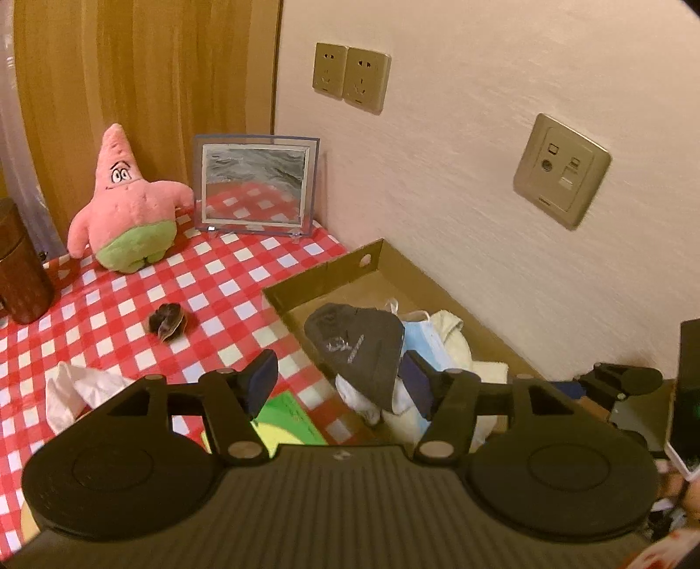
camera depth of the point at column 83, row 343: 36 centimetres
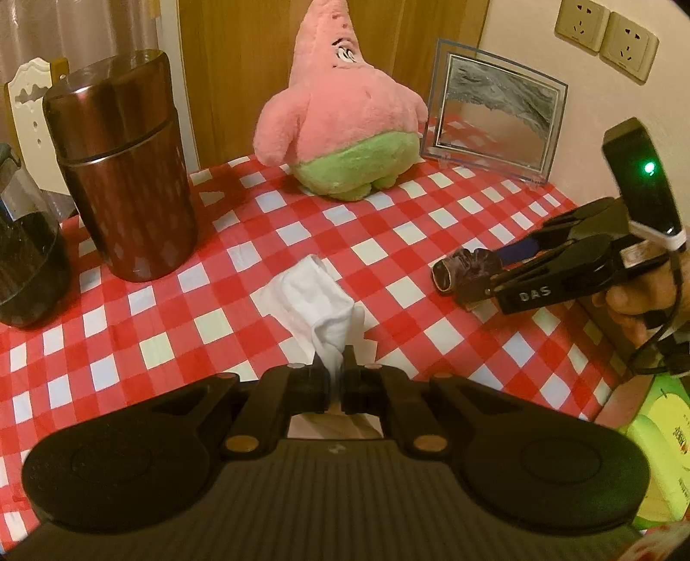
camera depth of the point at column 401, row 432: 6 centimetres
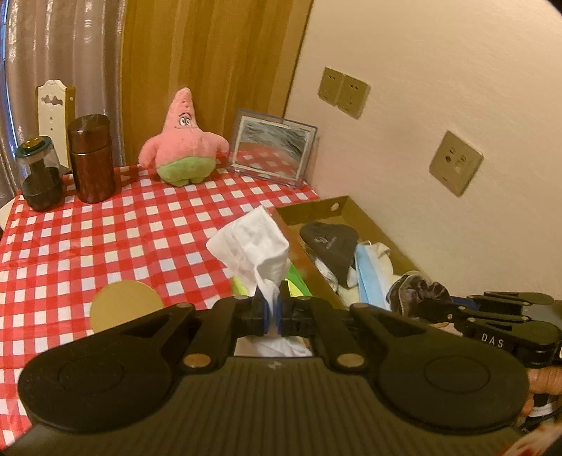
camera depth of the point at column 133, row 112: 58 centimetres
